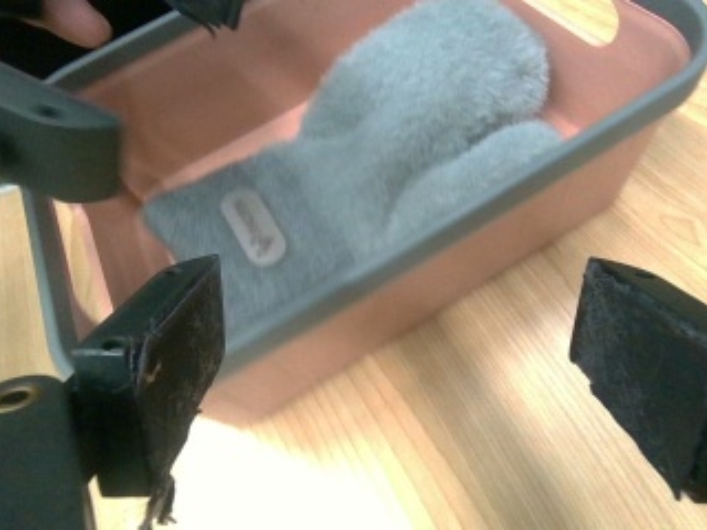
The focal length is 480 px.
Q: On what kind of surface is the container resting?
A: The container is resting on a light-coloured surface with a wood grain.
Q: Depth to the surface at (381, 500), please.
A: About 20.0 cm
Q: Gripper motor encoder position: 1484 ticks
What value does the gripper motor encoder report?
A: 1484 ticks
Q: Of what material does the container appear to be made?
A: It appears to be plastic.
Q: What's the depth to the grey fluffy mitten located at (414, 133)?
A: About 22.3 cm
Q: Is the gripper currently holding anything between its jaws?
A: No, there is nothing visible between the jaws of the gripper.
